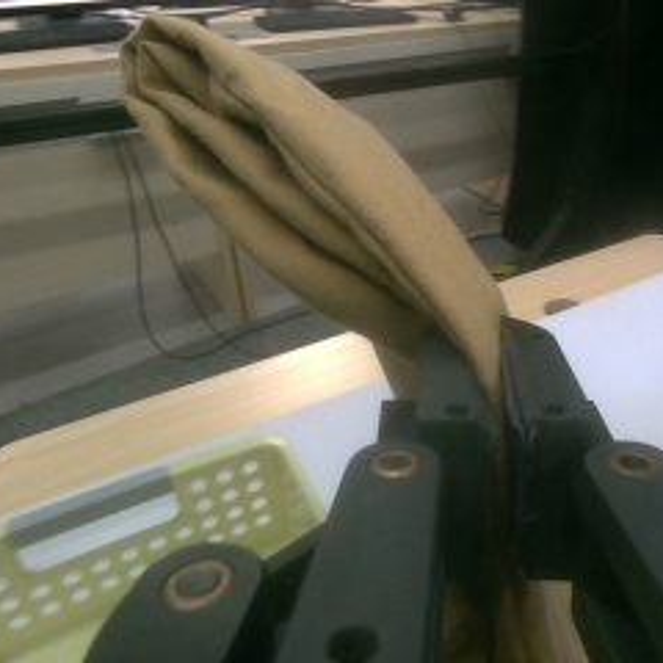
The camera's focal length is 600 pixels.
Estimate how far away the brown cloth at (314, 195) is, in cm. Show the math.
Physical span ≈ 8.8 cm
Edge pixels: (138, 31), (498, 366)
Apparent span = √((498 − 138)² + (366 − 31)²) = 492 px
Distance = focal length × physical span / apparent span = 600 × 8.8 / 492 = 10.7 cm
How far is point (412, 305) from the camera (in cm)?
11.2
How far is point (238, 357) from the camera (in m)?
1.580
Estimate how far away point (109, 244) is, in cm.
136.0
